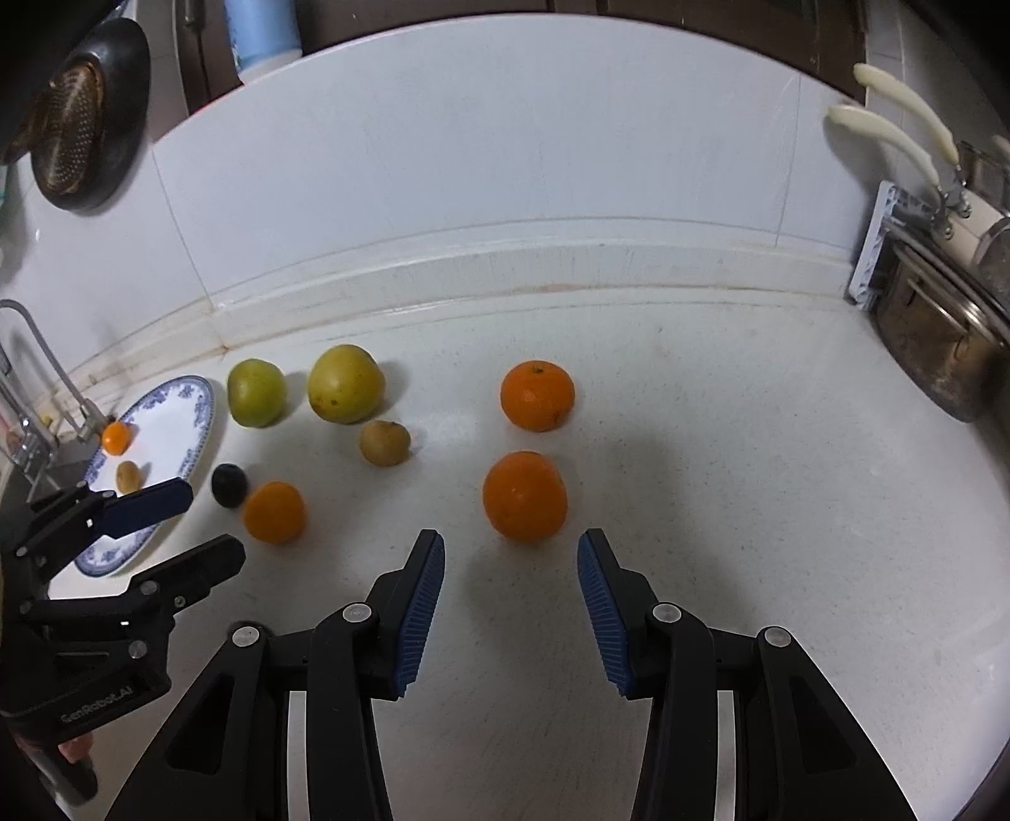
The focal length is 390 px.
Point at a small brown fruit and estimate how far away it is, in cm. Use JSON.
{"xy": [385, 443], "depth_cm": 19.6}
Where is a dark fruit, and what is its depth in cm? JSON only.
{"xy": [228, 484], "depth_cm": 18.8}
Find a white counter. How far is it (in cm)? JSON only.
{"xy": [725, 505], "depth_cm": 17.9}
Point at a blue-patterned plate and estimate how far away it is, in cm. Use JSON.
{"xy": [189, 411], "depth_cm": 25.3}
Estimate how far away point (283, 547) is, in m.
0.179
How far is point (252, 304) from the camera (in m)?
0.295
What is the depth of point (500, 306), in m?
0.311
